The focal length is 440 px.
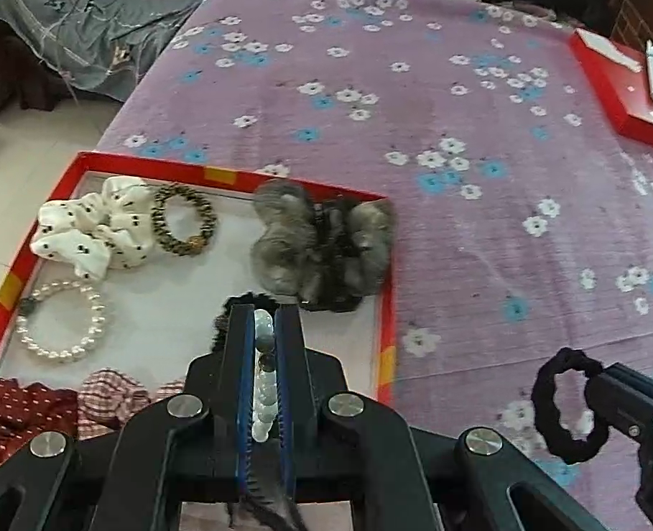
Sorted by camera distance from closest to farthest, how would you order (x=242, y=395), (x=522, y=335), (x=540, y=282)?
1. (x=242, y=395)
2. (x=522, y=335)
3. (x=540, y=282)

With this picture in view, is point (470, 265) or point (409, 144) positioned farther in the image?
point (409, 144)

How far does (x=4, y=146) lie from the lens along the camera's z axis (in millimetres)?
1364

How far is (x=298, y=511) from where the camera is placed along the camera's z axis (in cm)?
23.5

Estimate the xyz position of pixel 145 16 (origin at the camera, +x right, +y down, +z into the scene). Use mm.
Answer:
(-560, -782, 1148)

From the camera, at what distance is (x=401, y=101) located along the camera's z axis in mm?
461

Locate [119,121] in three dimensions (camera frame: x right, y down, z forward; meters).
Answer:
(-0.210, -0.145, 0.397)

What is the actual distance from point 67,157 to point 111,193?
4.443 ft

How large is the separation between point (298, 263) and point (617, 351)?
0.289 meters

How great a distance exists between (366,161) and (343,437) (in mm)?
351

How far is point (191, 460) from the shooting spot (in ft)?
0.234

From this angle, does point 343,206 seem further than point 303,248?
Yes

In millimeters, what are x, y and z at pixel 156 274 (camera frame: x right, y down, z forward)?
(-122, 8, 304)

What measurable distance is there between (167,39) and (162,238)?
3.709 ft

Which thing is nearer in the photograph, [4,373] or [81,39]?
[4,373]

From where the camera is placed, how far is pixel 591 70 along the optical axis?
1.783ft

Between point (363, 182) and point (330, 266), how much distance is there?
131mm

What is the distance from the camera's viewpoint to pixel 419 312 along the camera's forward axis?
1.073ft

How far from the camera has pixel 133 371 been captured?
0.265 meters

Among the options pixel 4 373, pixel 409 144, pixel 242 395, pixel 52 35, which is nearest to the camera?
pixel 242 395

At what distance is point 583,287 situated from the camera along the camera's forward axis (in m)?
0.354

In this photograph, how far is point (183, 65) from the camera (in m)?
0.449

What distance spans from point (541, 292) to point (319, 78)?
0.326 meters
